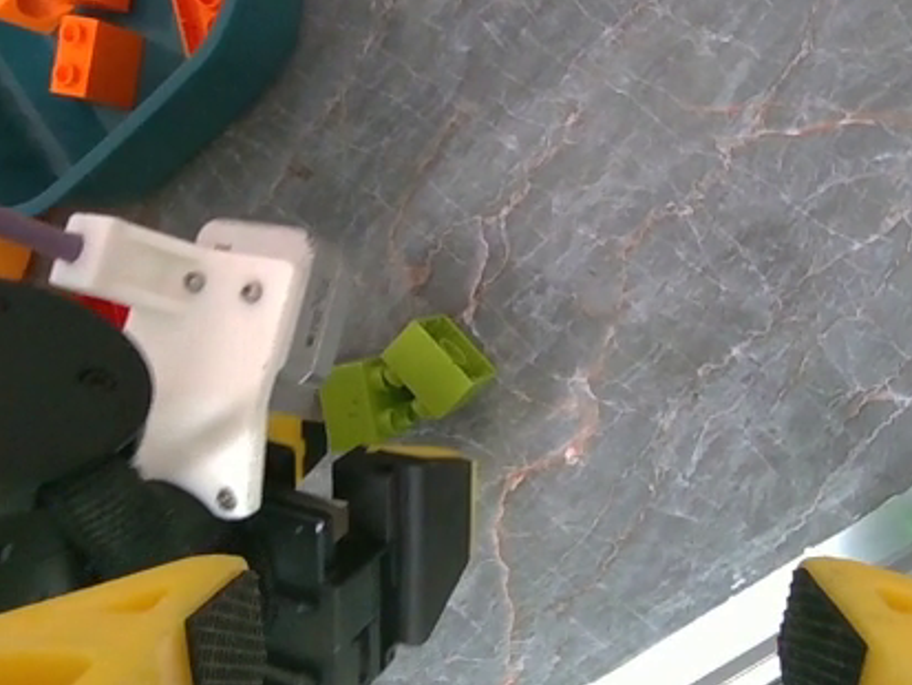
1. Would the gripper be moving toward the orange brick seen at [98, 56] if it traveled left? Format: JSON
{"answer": true}
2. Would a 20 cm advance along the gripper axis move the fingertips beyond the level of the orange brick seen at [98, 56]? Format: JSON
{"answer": false}
